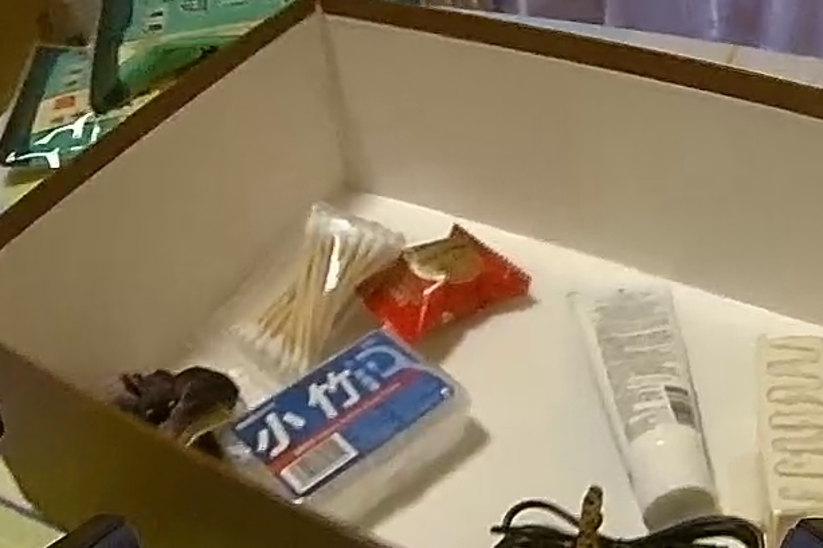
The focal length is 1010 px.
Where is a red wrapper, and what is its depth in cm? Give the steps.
Pixel: (451, 276)
Endpoints: (372, 314), (500, 255)
Span in pixels = √((500 − 372)² + (314 − 255)²) = 141 px
Actual span ≈ 6.4 cm
Distance = focal length × actual span ÷ span in pixels = 1010 × 6.4 ÷ 141 = 45.8 cm
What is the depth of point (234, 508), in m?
0.255
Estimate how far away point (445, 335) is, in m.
0.448
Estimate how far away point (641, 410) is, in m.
0.375
